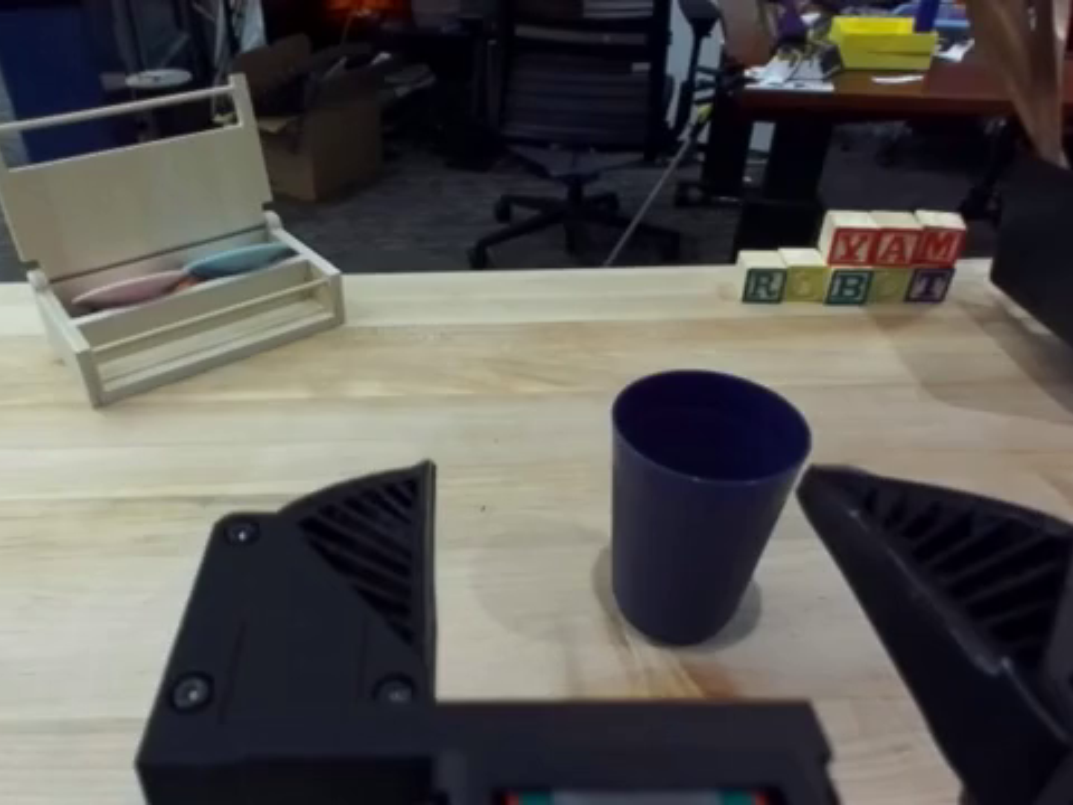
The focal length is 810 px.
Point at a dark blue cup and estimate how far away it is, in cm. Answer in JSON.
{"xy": [711, 434], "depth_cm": 35.6}
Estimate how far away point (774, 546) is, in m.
0.41
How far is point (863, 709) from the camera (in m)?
0.33
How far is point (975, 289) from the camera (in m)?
0.63
